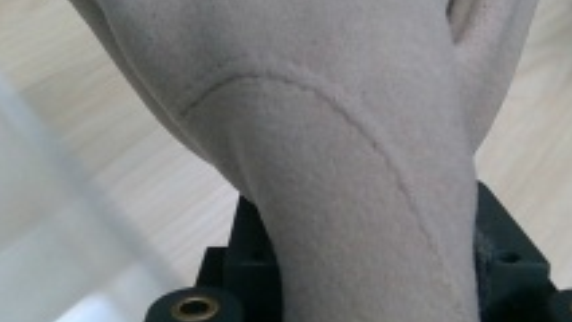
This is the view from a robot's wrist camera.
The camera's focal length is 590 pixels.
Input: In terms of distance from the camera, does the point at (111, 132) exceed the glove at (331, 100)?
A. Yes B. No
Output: A
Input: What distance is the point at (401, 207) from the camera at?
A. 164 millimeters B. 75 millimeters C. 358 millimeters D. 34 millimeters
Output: B
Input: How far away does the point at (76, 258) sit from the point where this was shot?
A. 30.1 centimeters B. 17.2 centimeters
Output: A
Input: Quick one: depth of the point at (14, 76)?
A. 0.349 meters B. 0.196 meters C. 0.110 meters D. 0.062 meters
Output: A
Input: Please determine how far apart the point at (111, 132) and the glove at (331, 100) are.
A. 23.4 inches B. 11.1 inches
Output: B
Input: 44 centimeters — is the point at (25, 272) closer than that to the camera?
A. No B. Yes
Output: B
